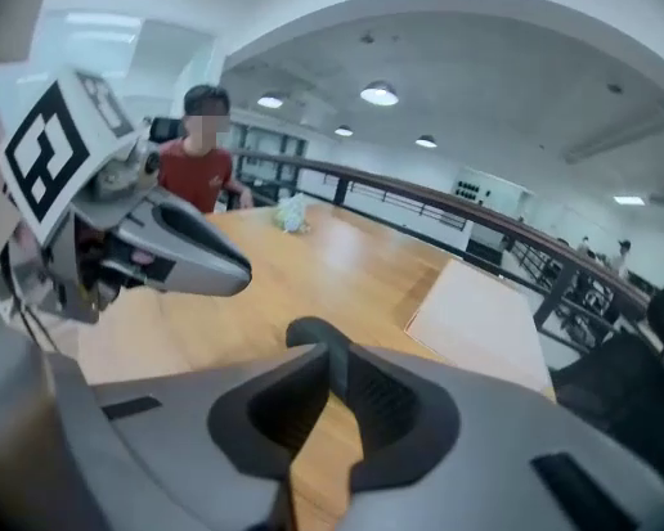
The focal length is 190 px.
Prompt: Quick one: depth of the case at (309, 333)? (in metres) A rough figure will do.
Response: approximately 0.19 m

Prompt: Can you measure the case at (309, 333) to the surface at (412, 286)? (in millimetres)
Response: approximately 335 mm

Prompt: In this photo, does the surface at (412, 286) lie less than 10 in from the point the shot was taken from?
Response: no

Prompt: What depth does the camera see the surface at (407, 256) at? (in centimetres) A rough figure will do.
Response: approximately 60 cm

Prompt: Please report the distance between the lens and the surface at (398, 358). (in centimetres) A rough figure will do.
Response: approximately 9 cm

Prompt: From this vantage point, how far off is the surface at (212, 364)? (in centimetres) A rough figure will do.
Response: approximately 20 cm

